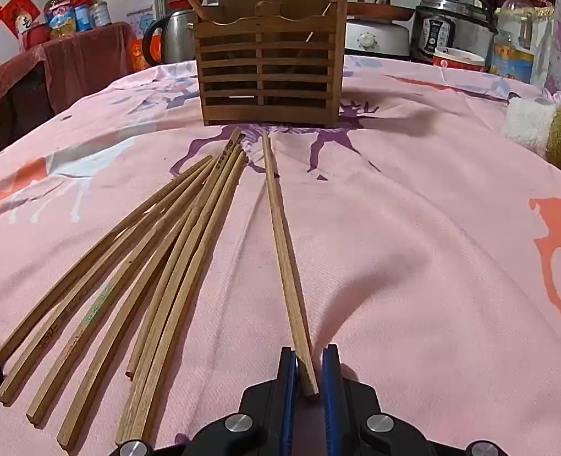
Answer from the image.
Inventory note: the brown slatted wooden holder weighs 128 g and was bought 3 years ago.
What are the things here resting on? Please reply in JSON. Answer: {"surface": "table covered with a cloth", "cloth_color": "pink", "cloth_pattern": "splashes of purple, orange and blue"}
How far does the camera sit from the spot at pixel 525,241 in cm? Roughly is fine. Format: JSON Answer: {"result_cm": 17}
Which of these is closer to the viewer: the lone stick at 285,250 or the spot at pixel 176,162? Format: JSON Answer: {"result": "lone stick at 285,250"}
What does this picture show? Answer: A black gripper is positioned around one of several wooden chopsticks lying on a pink patterned cloth, with a brown slatted holder behind them.
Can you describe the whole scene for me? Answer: Several wooden chopsticks lie on a pink, splash-patterned cloth, most of them grouped on the left and one set apart near the middle. A black gripper reaches in from the bottom, with its jaws on either side of the separate chopstick. Behind them stands a brown slatted wooden holder, with a kettle, a cooker and other household items in the background.
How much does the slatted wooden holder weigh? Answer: The slatted wooden holder weighs 128 g.
